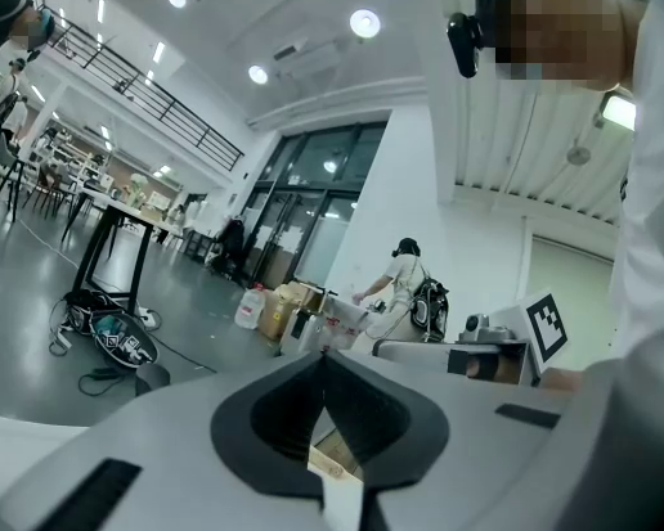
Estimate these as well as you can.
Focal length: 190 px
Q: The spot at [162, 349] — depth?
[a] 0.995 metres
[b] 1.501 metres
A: [a]
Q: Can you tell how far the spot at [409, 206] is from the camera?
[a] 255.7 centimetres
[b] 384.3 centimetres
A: [a]
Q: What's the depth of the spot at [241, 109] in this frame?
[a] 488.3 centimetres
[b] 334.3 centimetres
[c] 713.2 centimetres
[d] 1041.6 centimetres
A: [a]
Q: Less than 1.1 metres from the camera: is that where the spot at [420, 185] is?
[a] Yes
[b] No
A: [b]
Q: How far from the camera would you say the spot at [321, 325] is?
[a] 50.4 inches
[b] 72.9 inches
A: [b]
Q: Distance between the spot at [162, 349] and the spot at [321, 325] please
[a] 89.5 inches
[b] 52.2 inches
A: [b]
